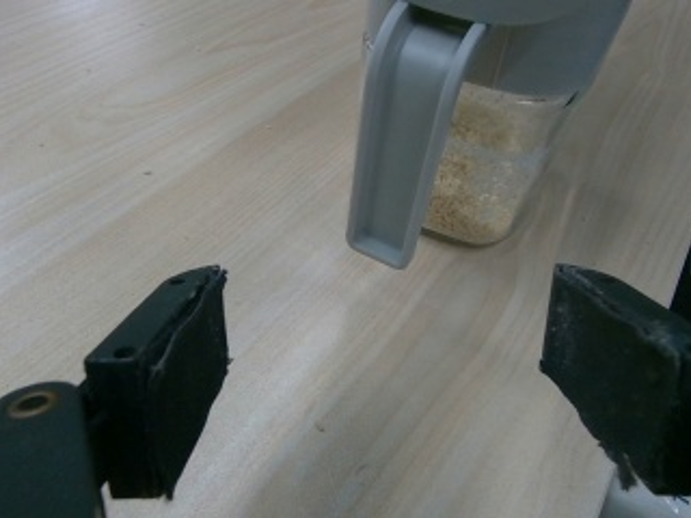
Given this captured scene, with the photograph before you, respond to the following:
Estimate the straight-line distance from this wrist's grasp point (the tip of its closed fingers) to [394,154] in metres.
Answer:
0.038

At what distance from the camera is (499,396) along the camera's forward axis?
14.8 cm

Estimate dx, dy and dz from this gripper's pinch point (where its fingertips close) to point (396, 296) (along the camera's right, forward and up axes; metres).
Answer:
(0.008, 0.057, -0.006)

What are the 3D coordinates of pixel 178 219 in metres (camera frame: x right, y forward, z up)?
(-0.067, 0.189, 0.016)

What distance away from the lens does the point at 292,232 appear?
0.616 feet

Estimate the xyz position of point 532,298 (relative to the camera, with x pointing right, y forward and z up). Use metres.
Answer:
(0.069, 0.172, -0.015)

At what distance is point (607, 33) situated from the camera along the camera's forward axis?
0.128m

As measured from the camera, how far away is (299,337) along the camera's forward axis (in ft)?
0.518

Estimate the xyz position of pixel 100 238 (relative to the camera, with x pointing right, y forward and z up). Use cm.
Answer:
(-9.4, 18.1, 0.8)

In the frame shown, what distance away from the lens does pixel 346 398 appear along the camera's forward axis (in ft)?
0.476

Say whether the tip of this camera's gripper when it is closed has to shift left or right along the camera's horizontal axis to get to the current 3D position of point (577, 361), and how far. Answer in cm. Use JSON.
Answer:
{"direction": "right", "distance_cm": 3.3}

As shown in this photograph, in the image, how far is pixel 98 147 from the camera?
0.702 ft

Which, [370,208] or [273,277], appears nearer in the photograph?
[370,208]

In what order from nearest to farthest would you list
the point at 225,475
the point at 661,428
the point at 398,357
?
the point at 661,428
the point at 225,475
the point at 398,357

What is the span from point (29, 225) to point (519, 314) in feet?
0.621

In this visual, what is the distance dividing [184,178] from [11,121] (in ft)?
0.313

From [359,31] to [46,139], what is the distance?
19.2cm

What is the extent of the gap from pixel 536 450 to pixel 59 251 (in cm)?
17.8

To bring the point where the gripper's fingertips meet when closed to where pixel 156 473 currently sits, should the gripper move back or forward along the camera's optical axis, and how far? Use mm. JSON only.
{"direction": "back", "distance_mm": 45}

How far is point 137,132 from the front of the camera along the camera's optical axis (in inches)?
8.75

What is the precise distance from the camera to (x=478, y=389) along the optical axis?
149mm

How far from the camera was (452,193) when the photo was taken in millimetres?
167

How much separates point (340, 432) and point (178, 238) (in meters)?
0.097

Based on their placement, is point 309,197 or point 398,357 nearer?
point 398,357

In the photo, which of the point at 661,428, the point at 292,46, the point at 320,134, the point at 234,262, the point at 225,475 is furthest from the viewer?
the point at 292,46

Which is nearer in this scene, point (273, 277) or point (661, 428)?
point (661, 428)
